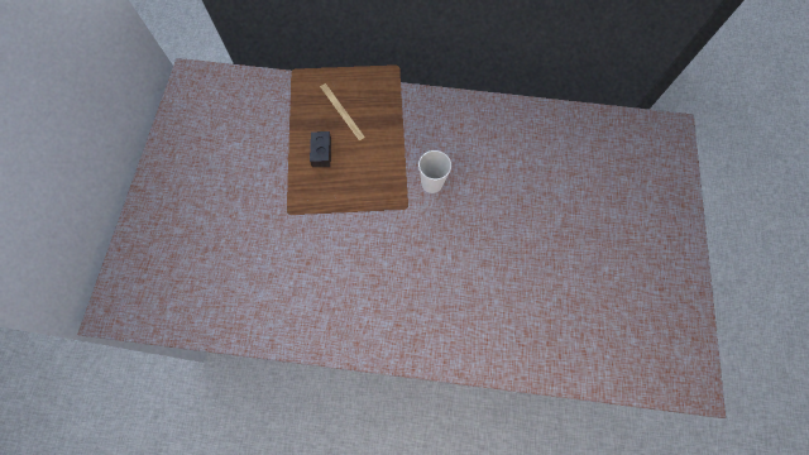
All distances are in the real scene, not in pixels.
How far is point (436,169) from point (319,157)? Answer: Approximately 30cm
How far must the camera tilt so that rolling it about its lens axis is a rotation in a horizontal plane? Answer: Approximately 20°
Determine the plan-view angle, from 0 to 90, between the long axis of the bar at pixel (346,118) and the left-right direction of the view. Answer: Approximately 56°
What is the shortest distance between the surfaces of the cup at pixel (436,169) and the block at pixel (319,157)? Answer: Approximately 24cm
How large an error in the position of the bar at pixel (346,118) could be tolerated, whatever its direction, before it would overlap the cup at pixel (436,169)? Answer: Approximately 19cm
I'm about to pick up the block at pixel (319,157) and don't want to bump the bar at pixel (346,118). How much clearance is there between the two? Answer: Approximately 6cm
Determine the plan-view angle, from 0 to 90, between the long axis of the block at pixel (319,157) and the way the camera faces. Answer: Approximately 3°
